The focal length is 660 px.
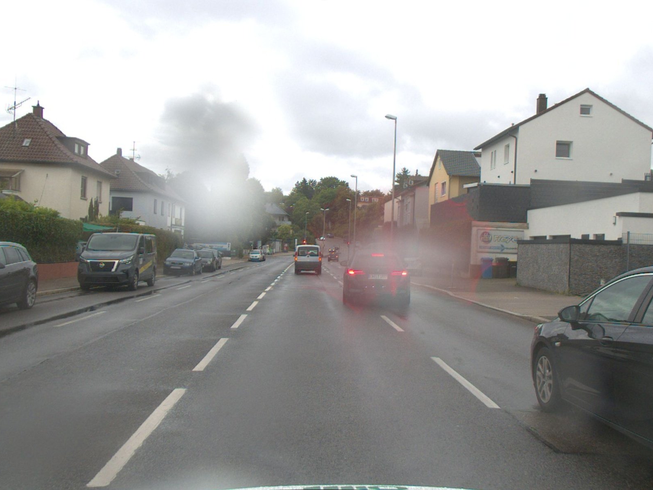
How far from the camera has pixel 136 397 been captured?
687 centimetres

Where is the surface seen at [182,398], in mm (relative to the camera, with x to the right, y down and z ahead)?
(-1479, 1503, 6764)

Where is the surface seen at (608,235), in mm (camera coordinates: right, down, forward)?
(11250, -351, 26414)

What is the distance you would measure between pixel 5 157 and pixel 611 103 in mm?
40509

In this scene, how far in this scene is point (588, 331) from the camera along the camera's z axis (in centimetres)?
573

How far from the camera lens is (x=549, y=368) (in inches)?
255

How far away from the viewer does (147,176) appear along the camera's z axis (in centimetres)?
6958

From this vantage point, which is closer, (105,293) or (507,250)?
(105,293)

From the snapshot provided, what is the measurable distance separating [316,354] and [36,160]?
39991 mm

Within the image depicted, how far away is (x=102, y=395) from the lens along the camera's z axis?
22.7 ft

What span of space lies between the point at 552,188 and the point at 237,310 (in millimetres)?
24789

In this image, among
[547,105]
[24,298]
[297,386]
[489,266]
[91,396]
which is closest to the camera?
[91,396]

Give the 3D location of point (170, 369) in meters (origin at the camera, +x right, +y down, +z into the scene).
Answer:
(-1.97, 1.50, 8.34)

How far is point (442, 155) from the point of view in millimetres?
68977

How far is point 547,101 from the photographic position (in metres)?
47.9

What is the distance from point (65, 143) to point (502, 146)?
31.5 m

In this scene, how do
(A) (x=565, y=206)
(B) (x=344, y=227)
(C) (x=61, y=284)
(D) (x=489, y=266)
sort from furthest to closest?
(D) (x=489, y=266)
(A) (x=565, y=206)
(C) (x=61, y=284)
(B) (x=344, y=227)

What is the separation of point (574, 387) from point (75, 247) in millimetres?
26283

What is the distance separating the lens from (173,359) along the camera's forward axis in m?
9.17

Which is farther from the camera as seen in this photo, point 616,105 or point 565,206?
point 616,105

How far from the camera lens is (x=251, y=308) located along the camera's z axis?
16910 mm

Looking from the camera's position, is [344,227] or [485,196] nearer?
[344,227]

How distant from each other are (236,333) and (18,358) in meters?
3.89
